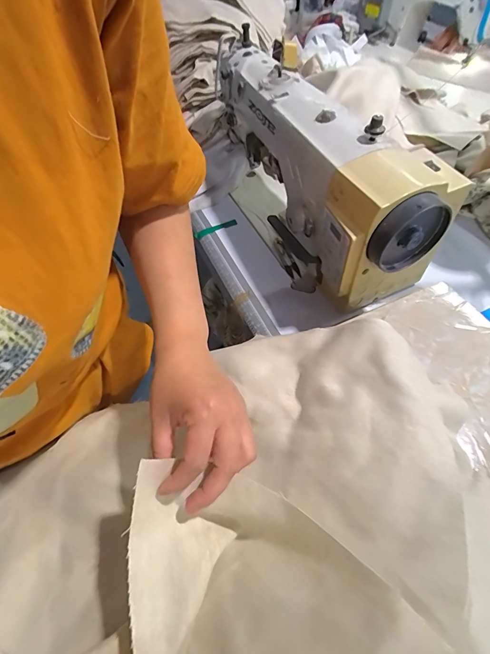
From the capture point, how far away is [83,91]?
178 millimetres

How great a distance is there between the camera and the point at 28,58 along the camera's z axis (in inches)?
5.90

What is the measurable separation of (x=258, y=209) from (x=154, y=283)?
1.493 ft

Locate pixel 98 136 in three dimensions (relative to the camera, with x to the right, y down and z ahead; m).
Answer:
(-0.086, -0.111, 0.192)

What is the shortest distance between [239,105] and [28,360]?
60.3cm

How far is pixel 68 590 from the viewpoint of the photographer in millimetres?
300

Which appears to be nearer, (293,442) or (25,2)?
(25,2)

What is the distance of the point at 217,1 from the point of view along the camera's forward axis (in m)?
0.78

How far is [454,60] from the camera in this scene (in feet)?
3.57

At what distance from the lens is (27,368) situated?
0.21m

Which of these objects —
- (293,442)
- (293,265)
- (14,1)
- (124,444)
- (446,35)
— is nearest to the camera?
(14,1)

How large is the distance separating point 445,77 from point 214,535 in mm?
1530

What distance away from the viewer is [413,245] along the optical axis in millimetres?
406

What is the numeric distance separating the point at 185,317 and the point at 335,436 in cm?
17.6

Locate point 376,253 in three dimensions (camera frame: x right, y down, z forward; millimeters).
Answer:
(163, -90, 407)

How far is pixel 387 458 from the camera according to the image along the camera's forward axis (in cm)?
27.7

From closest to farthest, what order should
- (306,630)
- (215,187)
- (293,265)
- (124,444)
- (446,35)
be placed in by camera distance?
1. (306,630)
2. (124,444)
3. (293,265)
4. (215,187)
5. (446,35)

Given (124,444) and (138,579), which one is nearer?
(138,579)

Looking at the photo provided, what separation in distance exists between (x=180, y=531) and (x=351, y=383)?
200 mm

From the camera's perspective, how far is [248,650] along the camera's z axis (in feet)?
0.76

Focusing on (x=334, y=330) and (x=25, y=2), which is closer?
(x=25, y=2)

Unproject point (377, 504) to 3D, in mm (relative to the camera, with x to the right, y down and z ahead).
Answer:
(106, 142, 263)

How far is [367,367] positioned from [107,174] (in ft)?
0.90
